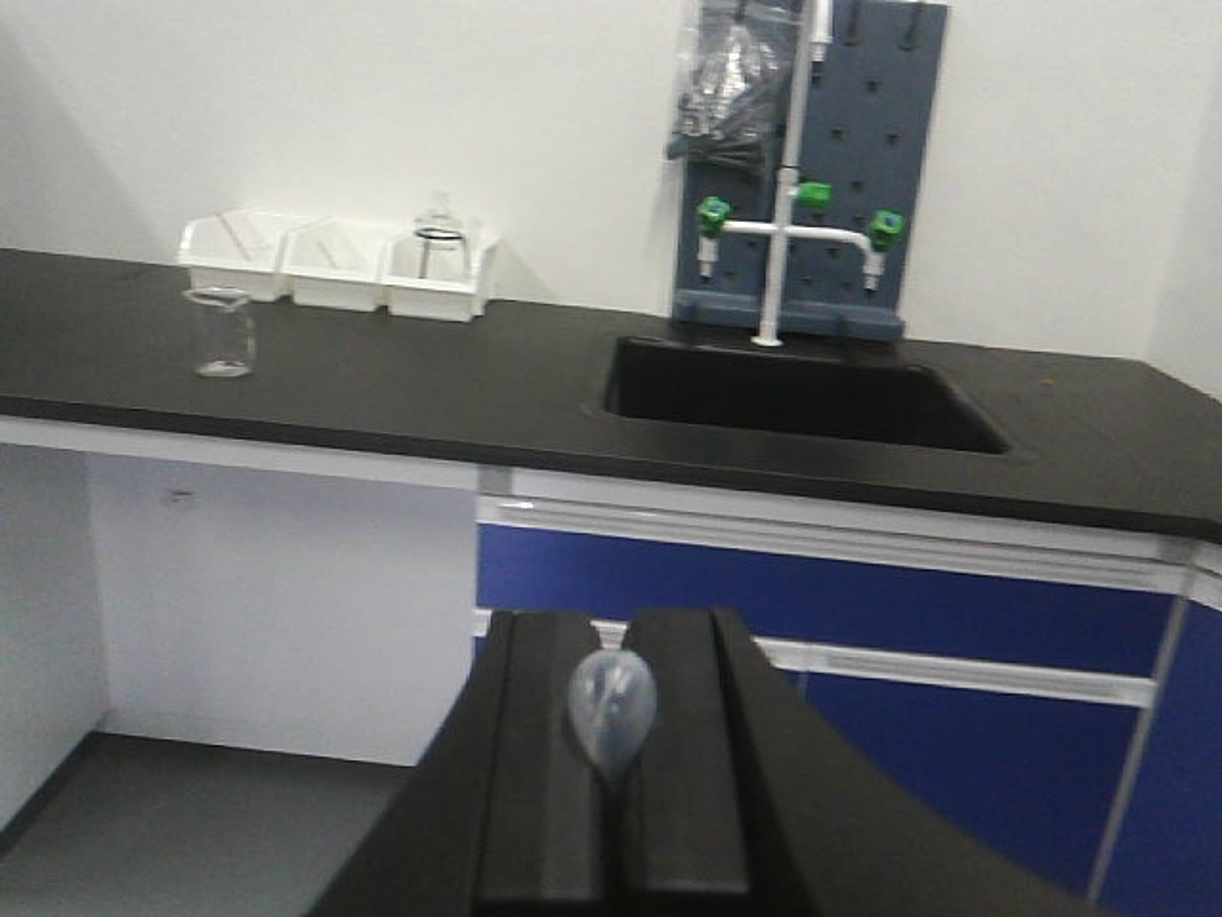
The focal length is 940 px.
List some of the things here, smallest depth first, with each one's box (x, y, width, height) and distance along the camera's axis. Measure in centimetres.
- glass beaker: [183, 287, 73, 91], 111.4 cm
- white plastic tray: [382, 229, 116, 92], 148.0 cm
- black sink: [605, 338, 403, 117], 150.4 cm
- clear plastic bag: [666, 0, 132, 174], 150.4 cm
- blue pegboard: [674, 0, 273, 340], 154.1 cm
- white plastic tray: [178, 210, 139, 92], 161.3 cm
- white plastic tray: [283, 218, 120, 93], 165.8 cm

